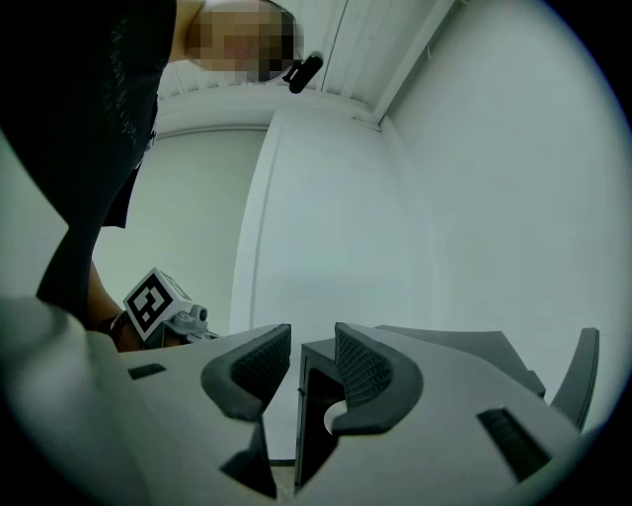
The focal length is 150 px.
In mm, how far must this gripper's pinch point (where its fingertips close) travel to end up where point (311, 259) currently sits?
634

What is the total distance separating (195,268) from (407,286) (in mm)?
1285

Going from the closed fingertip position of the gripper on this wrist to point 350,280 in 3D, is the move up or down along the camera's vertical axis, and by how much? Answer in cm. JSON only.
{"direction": "down", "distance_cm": 9.3}

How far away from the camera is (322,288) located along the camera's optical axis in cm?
70.7

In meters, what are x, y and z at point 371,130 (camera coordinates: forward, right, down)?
(1.246, 0.571, -1.249)

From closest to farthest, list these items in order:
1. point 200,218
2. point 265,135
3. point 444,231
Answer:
point 444,231
point 200,218
point 265,135

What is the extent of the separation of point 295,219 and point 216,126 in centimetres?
137.1

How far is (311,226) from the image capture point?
795 millimetres

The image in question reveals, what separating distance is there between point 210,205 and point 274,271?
28.06 inches

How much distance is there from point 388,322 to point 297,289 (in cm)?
51.2

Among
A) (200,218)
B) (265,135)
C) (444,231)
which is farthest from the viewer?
(265,135)

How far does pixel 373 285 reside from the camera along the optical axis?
757 mm

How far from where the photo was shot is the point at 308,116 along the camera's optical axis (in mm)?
1159

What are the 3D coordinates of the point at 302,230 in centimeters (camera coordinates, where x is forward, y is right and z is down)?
(77.9, -7.4, -11.0)

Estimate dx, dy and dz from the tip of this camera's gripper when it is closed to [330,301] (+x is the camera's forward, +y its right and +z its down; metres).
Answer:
(0.586, 0.073, 0.189)

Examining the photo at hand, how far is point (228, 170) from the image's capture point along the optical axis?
0.996 metres

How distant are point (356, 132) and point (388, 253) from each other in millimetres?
1234

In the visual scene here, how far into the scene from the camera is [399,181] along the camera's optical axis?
38.61 inches

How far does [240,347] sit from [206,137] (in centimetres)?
185.7

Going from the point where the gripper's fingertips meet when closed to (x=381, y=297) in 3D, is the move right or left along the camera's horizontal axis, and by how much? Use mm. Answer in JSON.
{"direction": "right", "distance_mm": 355}

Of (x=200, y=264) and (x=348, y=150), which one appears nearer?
(x=200, y=264)

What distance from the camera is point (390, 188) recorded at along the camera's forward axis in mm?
1023

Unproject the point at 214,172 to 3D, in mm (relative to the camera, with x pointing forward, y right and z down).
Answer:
(970, -810, -629)

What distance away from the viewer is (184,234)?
31.57 inches

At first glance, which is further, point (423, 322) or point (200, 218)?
point (200, 218)

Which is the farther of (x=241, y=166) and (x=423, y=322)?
(x=241, y=166)

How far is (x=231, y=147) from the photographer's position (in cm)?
106.9
